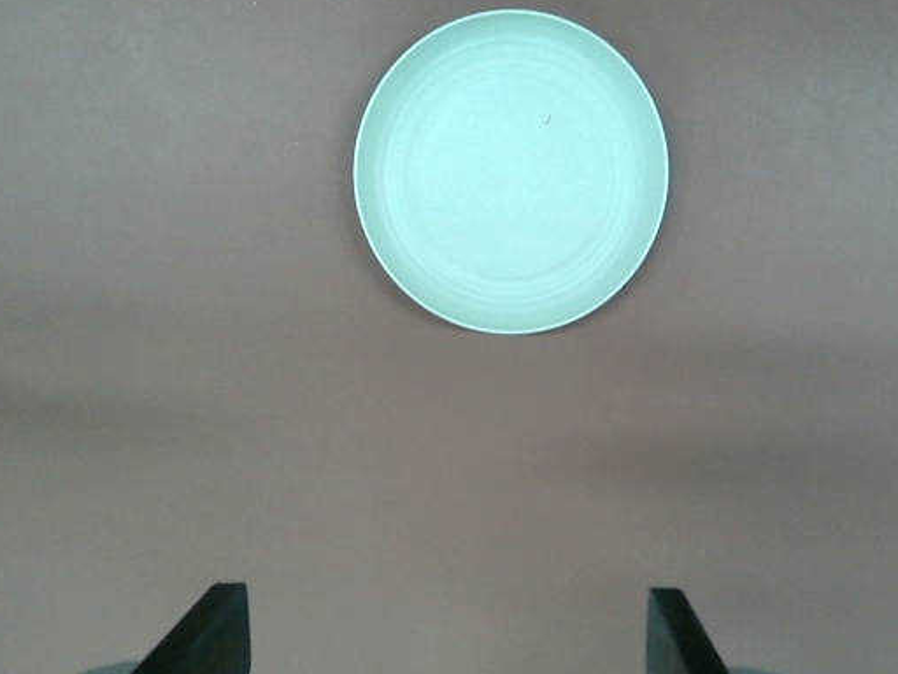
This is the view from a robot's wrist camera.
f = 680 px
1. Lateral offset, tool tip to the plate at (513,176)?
2.5 centimetres right
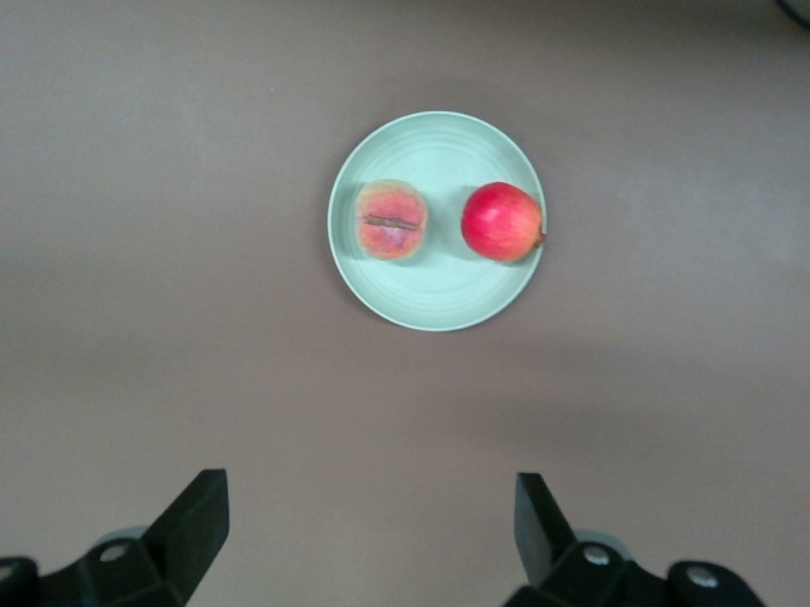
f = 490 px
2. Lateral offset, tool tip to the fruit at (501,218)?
10.2 centimetres right
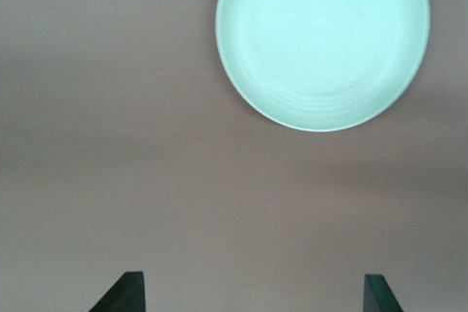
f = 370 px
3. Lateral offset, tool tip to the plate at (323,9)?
5.9 centimetres right
